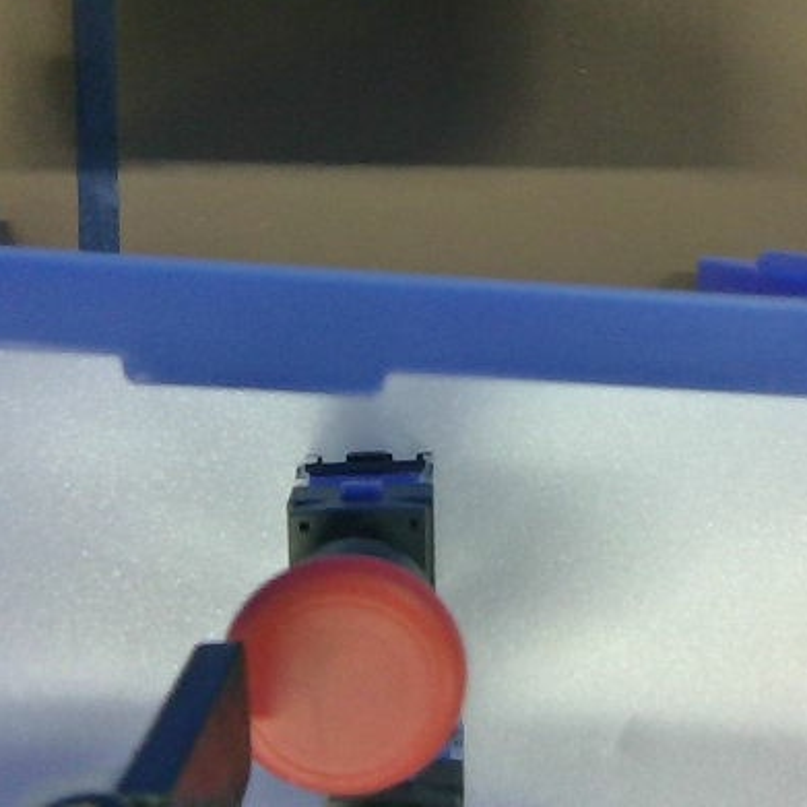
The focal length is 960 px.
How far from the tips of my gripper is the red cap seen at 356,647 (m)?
~0.030 m.
